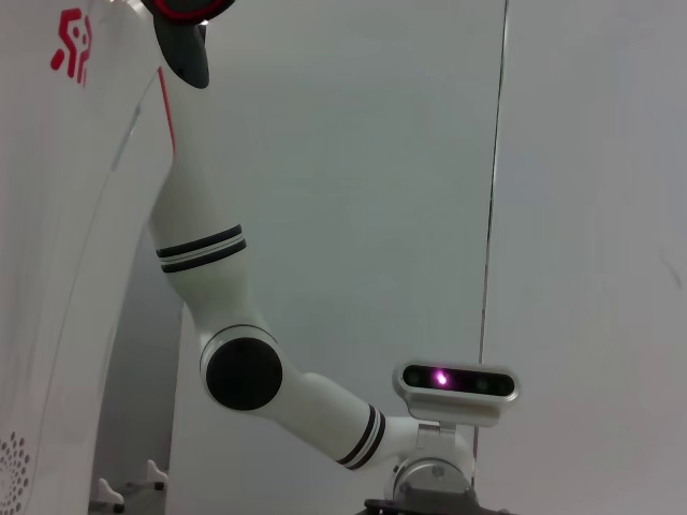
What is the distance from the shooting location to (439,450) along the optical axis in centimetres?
52.8

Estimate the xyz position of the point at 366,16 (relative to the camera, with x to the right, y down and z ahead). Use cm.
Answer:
(2.1, -32.0, 86.1)

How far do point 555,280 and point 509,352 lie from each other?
10.8 centimetres

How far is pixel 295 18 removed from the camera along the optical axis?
2.849 ft

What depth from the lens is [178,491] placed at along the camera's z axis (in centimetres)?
86.8

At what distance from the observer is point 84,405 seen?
0.334 meters

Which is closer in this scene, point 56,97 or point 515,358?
point 56,97

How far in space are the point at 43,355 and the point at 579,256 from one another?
0.687 metres

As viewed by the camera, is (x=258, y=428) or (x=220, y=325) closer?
(x=220, y=325)

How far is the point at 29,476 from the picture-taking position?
27.9cm

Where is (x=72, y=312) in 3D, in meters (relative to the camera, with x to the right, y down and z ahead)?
(-0.130, 0.025, 0.307)

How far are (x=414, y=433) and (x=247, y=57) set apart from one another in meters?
0.560

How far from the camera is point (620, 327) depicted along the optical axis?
81.5 cm

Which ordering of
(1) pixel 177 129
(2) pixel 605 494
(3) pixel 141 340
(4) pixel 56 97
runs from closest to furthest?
1. (4) pixel 56 97
2. (1) pixel 177 129
3. (2) pixel 605 494
4. (3) pixel 141 340

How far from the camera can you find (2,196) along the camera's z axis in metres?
0.234

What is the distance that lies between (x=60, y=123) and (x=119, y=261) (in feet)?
0.346

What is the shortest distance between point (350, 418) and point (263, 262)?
0.358m

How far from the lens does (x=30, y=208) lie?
0.836 ft

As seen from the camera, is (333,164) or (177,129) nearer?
(177,129)

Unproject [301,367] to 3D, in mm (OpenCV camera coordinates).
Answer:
(-65, 142, 849)

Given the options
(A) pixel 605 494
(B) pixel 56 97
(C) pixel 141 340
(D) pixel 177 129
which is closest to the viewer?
(B) pixel 56 97

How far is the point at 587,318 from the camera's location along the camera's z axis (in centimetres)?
81.9

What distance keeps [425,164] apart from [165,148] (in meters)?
0.478
